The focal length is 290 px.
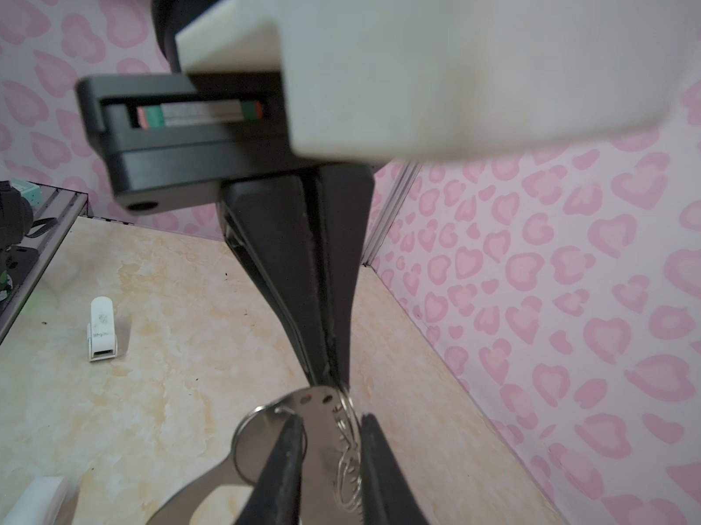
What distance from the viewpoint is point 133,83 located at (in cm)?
6.8

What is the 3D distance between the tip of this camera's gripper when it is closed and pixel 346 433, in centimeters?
1.8

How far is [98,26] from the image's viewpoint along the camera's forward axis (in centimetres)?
47.3

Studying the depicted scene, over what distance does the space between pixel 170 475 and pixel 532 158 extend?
0.747 meters

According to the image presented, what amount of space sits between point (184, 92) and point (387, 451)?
0.332 feet

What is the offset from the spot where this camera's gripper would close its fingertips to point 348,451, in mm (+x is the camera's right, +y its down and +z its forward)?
(6, 16, 17)

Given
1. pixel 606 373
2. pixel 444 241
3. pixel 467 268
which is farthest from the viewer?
pixel 444 241

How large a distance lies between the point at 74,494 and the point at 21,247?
0.362 meters

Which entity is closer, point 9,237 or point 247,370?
point 9,237

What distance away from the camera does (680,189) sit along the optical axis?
1.471 ft

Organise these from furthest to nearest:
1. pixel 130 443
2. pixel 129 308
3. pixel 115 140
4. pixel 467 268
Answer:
1. pixel 467 268
2. pixel 129 308
3. pixel 130 443
4. pixel 115 140

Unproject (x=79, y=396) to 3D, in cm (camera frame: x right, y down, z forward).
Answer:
(-29.3, 13.6, 29.8)

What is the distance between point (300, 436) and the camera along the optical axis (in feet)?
0.273

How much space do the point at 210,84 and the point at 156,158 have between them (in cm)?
2.4

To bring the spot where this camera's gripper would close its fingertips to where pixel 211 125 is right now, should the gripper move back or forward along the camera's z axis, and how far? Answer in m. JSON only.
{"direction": "back", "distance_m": 0.019}

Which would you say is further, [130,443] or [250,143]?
[130,443]

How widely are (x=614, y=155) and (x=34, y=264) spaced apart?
35.93 inches

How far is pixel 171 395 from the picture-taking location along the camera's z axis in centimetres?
34.3

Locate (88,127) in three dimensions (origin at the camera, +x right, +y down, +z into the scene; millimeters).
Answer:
(-62, -30, 66)

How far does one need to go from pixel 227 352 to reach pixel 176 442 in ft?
0.440

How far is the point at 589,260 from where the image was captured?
51.6cm

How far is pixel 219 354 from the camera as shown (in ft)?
1.382

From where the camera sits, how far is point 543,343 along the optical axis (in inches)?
21.64

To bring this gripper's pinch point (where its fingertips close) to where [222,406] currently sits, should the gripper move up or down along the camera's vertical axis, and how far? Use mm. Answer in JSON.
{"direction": "down", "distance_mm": 120}

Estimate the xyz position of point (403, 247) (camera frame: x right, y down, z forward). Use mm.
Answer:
(149, -40, 861)

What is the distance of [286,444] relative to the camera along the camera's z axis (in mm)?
77

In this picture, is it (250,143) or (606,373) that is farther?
(606,373)
